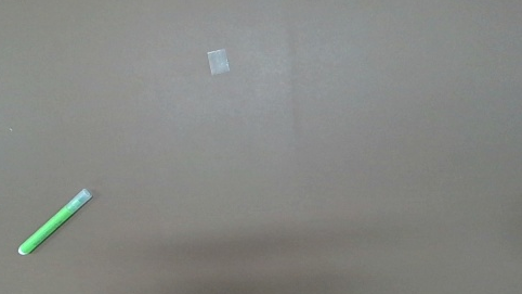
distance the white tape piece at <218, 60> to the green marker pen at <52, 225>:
0.32 m.
